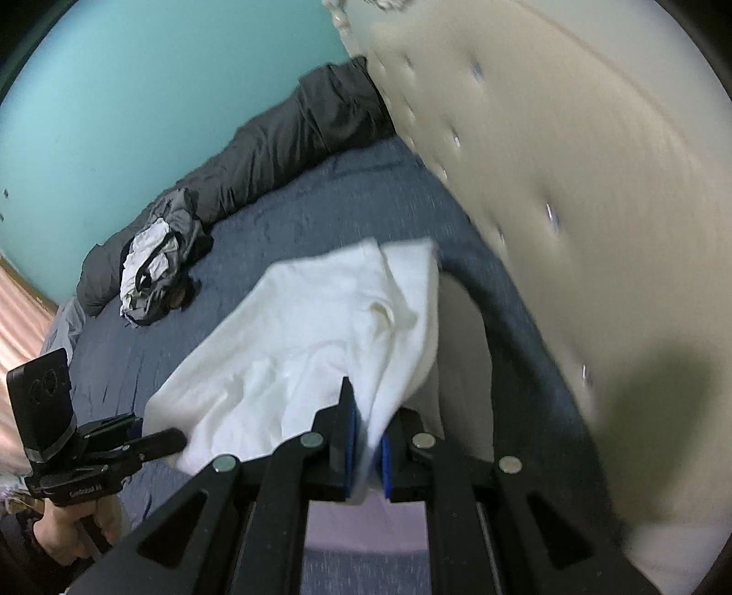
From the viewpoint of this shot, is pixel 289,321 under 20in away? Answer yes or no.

Yes

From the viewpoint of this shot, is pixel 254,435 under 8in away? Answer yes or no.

Yes

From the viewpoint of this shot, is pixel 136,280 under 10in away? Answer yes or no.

No

